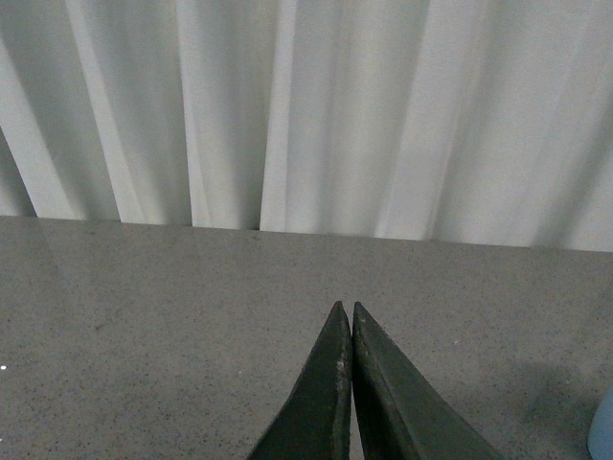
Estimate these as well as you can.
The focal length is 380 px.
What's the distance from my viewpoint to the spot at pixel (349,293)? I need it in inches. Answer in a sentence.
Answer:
From where the picture was taken, the spot at pixel (349,293) is about 21.1 in away.
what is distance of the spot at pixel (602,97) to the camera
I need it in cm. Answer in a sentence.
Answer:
Looking through the camera, the spot at pixel (602,97) is about 51.5 cm away.
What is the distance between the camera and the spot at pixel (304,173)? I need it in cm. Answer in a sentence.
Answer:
The spot at pixel (304,173) has a depth from the camera of 60.2 cm.
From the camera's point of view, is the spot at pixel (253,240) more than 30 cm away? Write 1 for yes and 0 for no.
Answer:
1
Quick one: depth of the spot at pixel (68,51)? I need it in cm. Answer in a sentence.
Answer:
Seen from the camera, the spot at pixel (68,51) lies at a depth of 53.7 cm.
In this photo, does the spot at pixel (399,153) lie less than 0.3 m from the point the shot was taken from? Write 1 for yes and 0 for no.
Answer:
0
